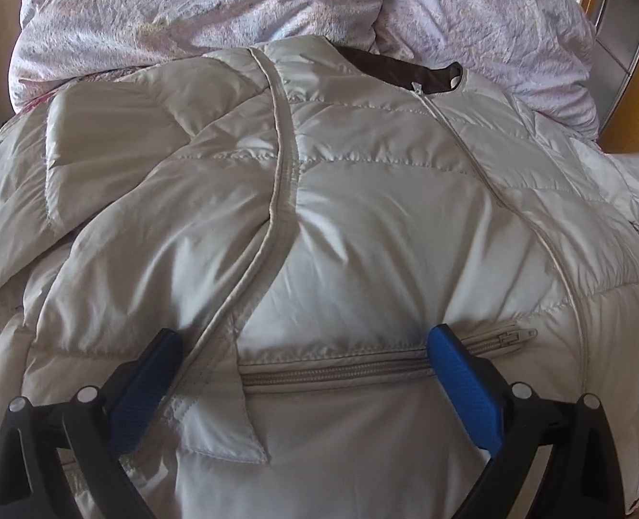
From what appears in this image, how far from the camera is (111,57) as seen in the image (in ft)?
0.853

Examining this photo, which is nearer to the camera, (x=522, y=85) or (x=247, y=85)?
(x=247, y=85)

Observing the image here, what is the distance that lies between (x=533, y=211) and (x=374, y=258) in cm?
13.6

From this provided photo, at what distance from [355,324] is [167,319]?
68mm

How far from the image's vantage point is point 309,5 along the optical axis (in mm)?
268

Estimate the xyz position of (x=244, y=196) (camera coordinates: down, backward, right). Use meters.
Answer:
(-0.029, -0.132, -0.035)

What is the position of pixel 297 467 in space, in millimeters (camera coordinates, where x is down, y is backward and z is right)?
(62, -72, -6)

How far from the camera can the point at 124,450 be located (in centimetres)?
5.3

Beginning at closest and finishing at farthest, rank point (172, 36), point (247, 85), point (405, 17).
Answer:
1. point (247, 85)
2. point (172, 36)
3. point (405, 17)

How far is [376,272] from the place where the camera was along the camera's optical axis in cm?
10.4

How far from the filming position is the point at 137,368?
7.3 cm

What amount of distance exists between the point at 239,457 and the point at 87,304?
0.087 meters

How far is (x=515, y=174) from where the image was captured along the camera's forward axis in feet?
0.619

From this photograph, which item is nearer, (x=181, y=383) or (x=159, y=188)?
(x=181, y=383)

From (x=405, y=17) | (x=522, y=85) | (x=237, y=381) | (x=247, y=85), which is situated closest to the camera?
(x=237, y=381)

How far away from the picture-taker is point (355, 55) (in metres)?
0.277

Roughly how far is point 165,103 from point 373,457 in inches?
9.97

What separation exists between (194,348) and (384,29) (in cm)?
45.1

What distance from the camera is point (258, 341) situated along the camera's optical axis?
3.63 inches

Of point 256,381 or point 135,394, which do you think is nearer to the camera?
point 135,394

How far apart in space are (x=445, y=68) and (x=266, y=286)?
40.2cm

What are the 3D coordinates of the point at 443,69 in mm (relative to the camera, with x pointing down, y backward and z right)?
(-255, -316, 173)

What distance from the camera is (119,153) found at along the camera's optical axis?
14.0cm
